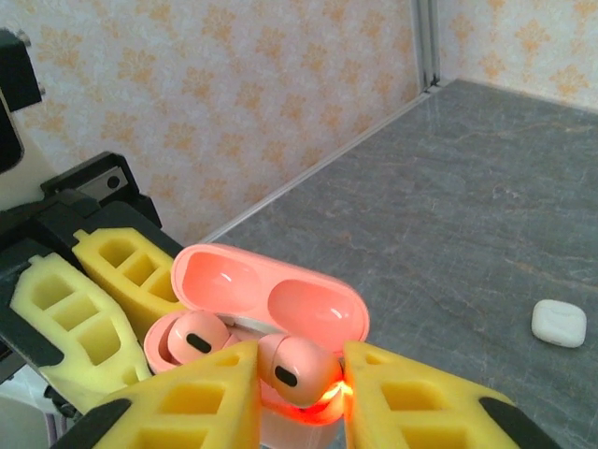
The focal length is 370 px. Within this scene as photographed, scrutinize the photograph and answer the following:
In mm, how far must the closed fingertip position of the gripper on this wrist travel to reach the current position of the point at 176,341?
36

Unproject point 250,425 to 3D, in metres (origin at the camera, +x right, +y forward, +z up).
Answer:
(-0.011, 0.074, -0.041)

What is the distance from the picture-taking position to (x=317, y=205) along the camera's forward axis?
63.0 centimetres

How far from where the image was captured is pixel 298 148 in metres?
0.76

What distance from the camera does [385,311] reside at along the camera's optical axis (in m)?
0.46

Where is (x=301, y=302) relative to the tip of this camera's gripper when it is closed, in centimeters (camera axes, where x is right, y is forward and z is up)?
(-0.1, 1.4, 1.1)

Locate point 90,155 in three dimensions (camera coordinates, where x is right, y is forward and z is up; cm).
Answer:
(-33.1, 56.5, 10.2)

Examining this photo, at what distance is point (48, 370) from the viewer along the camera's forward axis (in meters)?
0.10

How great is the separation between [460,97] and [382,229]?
14.28 inches

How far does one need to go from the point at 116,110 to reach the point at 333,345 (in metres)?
0.58

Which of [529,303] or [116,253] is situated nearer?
[116,253]

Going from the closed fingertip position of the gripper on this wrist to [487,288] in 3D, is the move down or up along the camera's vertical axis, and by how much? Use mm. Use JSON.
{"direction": "down", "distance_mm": 45}

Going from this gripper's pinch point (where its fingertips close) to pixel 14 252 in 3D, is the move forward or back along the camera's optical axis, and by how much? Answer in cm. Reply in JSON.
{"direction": "forward", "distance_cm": 2.8}

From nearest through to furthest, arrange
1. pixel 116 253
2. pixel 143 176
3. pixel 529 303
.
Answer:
1. pixel 116 253
2. pixel 529 303
3. pixel 143 176

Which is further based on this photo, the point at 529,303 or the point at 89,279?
the point at 529,303

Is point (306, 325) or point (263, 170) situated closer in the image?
point (306, 325)

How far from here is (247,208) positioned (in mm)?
767

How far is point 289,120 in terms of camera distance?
716 millimetres

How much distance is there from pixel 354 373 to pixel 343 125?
758 mm

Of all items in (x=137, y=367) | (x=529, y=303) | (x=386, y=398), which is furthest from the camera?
(x=529, y=303)

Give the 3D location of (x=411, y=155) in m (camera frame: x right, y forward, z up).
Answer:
(0.192, 0.643, 0.116)

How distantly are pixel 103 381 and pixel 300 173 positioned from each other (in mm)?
713

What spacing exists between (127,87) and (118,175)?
45.6 cm

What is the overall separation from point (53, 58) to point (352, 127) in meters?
0.55

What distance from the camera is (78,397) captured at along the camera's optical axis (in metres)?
0.10

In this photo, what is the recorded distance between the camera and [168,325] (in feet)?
0.35

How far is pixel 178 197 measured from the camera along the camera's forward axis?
67.7 centimetres
